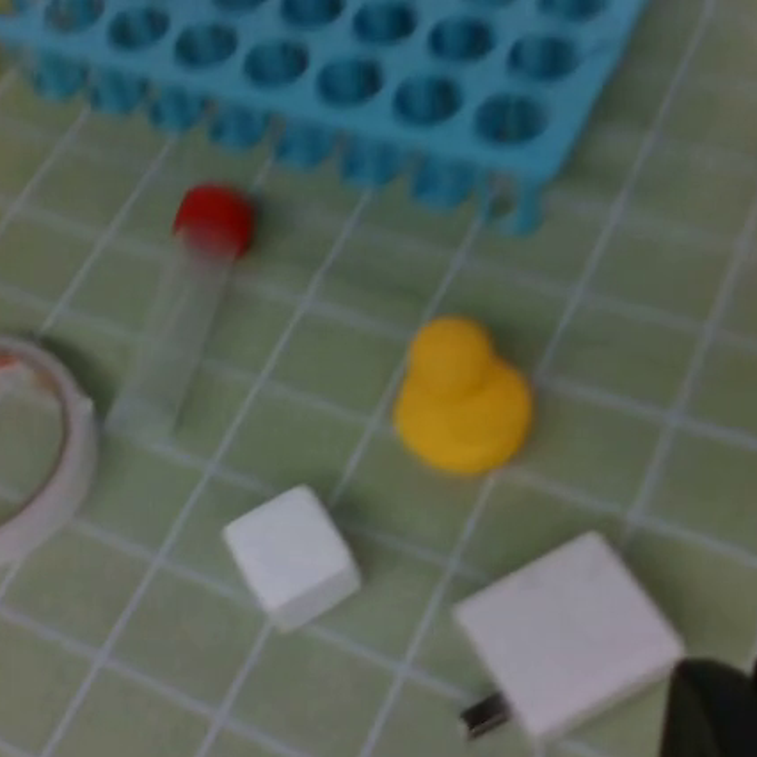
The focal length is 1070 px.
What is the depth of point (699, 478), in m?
0.362
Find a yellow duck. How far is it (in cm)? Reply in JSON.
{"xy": [462, 416], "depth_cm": 36.3}
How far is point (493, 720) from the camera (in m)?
0.330
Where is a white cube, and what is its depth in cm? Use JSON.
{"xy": [292, 555], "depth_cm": 34.5}
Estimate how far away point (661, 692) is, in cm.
33.0
